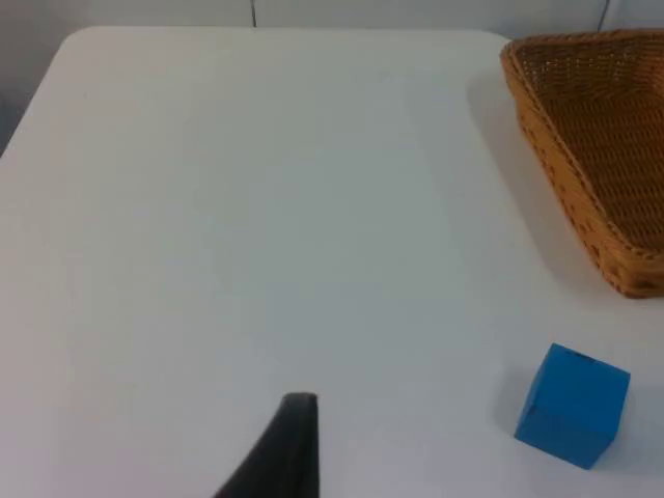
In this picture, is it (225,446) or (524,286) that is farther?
(524,286)

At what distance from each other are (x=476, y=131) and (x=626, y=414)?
0.302 metres

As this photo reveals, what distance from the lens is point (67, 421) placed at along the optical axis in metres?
0.416

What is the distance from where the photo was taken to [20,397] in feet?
1.399

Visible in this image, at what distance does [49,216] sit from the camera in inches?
21.11

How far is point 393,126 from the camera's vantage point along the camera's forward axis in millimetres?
622

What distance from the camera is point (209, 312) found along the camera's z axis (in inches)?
18.67

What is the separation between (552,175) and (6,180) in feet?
1.571

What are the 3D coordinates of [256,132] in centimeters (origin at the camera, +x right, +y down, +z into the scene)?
(-7.6, -12.3, 61.3)

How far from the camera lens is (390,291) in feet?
1.610

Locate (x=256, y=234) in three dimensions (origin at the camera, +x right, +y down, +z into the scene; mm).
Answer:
(-66, -21, 526)

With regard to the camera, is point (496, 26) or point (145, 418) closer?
point (145, 418)

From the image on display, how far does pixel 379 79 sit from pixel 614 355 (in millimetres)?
370

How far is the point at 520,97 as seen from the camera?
55.3 centimetres

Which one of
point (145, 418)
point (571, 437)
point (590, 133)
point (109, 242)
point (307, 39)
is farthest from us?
point (307, 39)

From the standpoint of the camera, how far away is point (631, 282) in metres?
0.465

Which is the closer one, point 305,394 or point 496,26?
point 305,394

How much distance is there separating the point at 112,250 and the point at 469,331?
11.31 inches

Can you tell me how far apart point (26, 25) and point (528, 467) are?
696 millimetres

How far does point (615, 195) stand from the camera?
549 mm

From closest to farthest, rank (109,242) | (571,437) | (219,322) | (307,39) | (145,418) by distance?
(571,437), (145,418), (219,322), (109,242), (307,39)

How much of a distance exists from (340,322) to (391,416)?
8.2cm

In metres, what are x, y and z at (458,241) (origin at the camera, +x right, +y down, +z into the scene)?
(0.101, -0.016, 0.525)
